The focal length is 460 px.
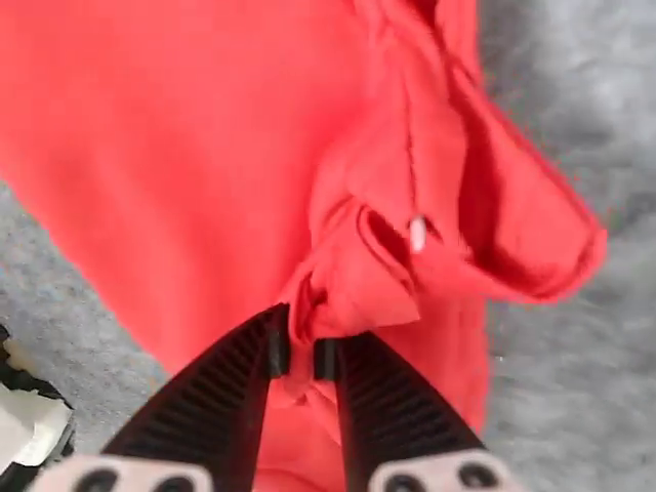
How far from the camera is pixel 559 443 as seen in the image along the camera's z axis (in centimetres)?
16.6

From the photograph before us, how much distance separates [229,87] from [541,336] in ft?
0.381

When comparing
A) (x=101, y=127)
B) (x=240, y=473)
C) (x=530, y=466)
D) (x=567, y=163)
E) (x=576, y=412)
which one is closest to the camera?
(x=240, y=473)

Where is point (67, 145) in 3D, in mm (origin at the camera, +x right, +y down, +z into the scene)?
(-82, -31, 140)

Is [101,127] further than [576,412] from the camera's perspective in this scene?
No

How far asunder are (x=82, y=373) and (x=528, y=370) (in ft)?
0.639

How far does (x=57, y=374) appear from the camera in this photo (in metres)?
0.224

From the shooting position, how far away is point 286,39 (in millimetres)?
107

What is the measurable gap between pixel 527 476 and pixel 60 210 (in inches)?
7.65

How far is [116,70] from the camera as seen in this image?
124 mm

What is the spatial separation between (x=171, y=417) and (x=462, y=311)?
0.082 m

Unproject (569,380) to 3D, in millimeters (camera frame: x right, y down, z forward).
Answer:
(75, 43, 150)

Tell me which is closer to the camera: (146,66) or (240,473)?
(240,473)

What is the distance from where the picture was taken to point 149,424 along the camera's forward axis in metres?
0.084

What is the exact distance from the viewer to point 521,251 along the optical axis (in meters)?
0.114

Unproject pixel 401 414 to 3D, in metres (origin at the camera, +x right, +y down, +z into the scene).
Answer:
(0.013, 0.033, 0.092)

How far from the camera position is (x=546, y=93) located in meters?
0.107

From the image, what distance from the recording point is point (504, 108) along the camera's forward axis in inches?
4.28

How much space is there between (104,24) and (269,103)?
4.7 cm

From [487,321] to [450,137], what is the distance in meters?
0.066

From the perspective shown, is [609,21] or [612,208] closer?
[609,21]

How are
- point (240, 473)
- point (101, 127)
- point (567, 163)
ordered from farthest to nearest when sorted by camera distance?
point (101, 127)
point (567, 163)
point (240, 473)

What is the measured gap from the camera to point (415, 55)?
98mm
